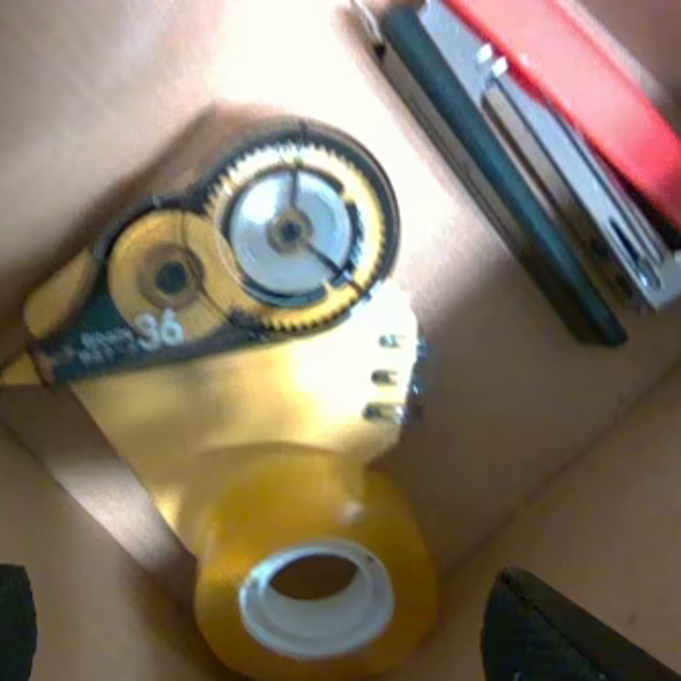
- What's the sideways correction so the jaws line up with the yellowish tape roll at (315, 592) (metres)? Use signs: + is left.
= -0.015
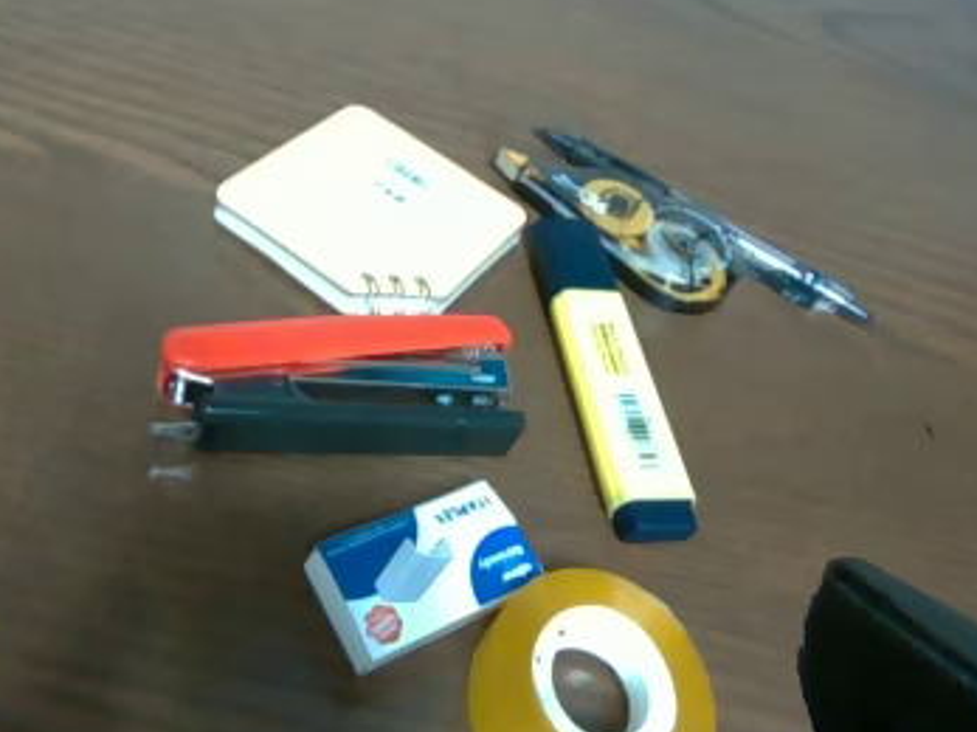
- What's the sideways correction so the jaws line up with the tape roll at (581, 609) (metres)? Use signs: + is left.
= -0.050
